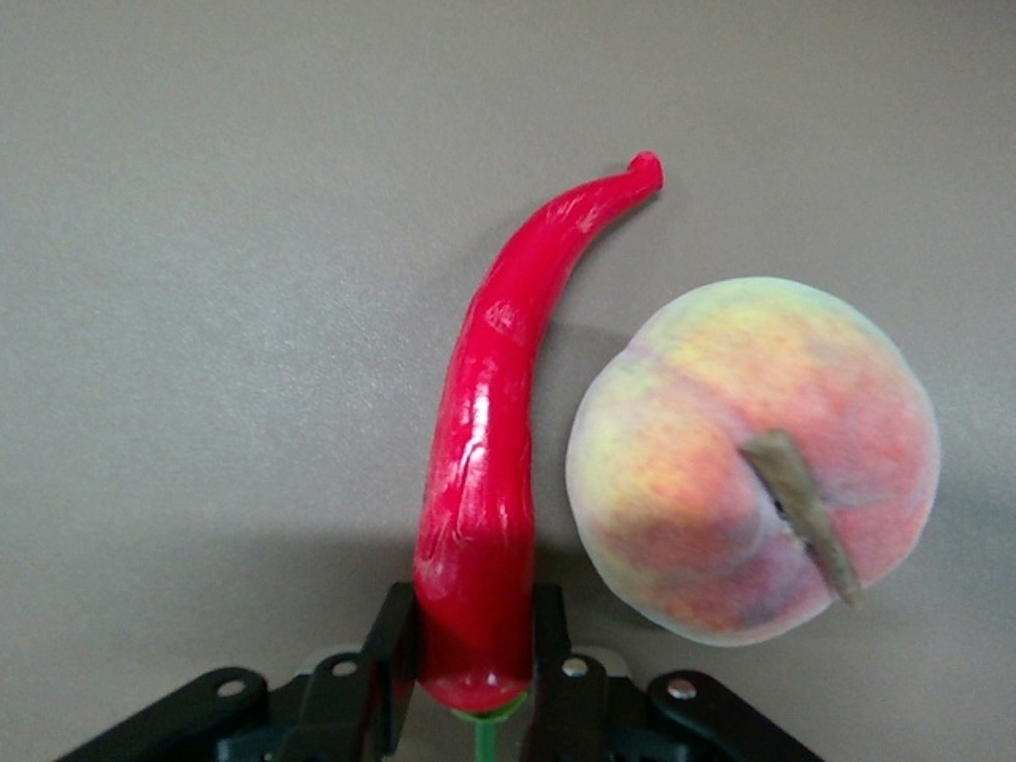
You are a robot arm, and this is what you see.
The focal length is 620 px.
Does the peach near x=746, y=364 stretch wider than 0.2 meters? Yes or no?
No
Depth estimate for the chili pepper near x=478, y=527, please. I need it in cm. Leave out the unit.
14.0
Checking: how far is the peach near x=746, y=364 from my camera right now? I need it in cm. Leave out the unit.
15.9
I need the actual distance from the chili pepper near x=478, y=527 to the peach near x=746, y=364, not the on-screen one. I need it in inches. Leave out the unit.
3.2
